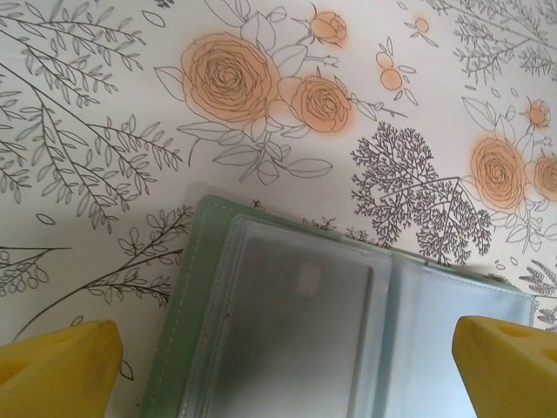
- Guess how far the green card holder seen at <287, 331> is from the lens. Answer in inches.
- 4.6 in.
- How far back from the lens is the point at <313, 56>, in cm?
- The camera is 15.3 cm from the point at <313, 56>.
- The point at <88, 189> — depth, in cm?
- That's 11.3 cm.
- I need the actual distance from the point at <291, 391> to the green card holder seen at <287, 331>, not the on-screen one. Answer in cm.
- ~2.0 cm
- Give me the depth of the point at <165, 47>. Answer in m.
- I'd say 0.130 m.
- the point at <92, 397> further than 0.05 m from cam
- Yes
